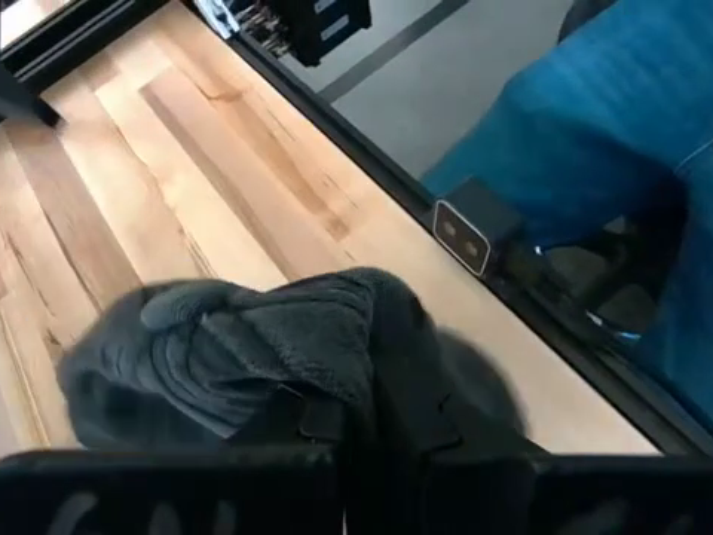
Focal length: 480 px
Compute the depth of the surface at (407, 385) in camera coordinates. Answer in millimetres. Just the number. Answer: 77
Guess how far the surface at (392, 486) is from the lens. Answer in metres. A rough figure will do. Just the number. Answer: 0.08
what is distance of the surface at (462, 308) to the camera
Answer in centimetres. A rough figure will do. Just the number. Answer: 31
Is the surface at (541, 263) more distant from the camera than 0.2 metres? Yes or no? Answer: yes
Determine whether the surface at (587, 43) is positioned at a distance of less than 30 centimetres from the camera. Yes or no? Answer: no
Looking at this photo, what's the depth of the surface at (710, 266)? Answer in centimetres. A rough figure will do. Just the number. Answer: 46
